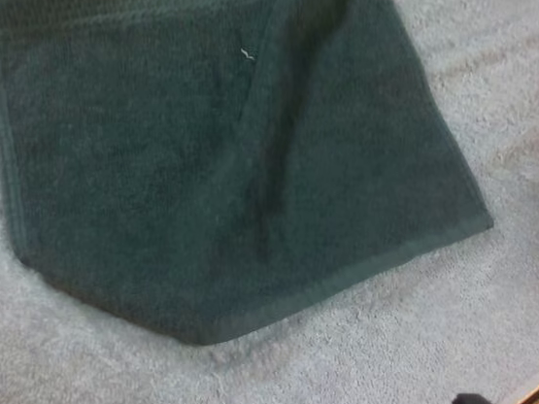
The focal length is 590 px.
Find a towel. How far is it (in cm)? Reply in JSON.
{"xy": [225, 152], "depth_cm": 32.0}
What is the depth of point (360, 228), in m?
0.332
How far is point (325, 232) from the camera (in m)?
0.325
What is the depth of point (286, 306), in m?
0.310
